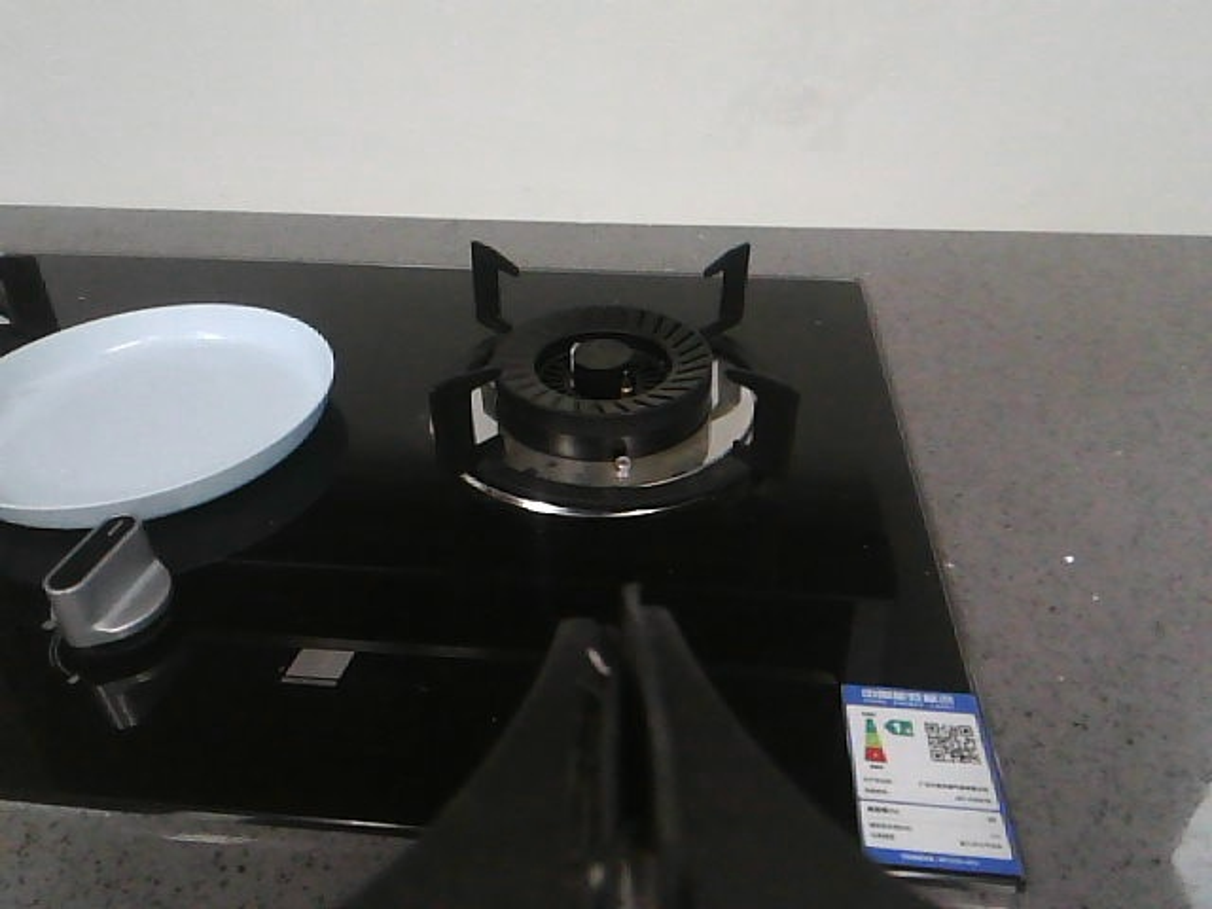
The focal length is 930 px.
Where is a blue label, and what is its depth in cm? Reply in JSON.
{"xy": [923, 748], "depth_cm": 31.1}
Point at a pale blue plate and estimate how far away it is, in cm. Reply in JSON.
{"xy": [150, 409], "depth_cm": 48.3}
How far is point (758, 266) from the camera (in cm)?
64.3
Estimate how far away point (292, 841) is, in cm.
29.4
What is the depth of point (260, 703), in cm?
33.1
